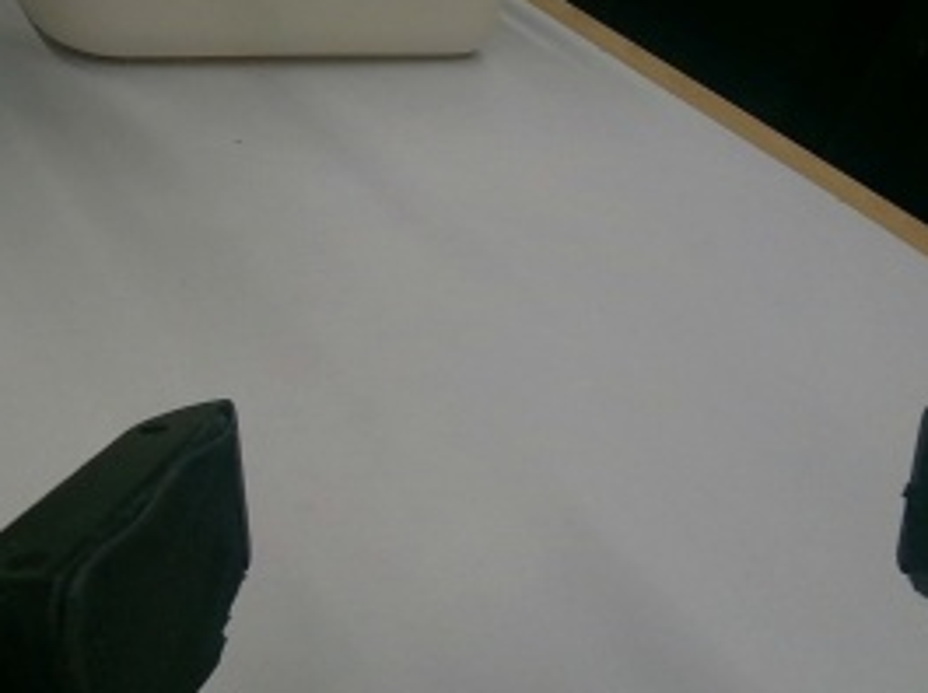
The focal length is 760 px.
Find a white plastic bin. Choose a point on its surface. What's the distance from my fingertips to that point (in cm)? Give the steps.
Where the fingertips would meet: at (566, 429), depth ≈ 11.2 cm
White plastic bin: at (113, 8), depth ≈ 31.7 cm
Forward = object depth - fingertip depth = 31.7 - 11.2 = 20.5 cm
Right of the fingertips ≈ -17.3 cm
Down from the fingertips ≈ -16.4 cm
Total distance = sqrt(forward^2 + right^2 + down^2) = sqrt(20.5^2 + (-17.3)^2 + (-16.4)^2) = 31.4 cm
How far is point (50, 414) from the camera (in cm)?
19.4
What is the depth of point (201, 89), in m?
0.34
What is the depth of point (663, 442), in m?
0.24
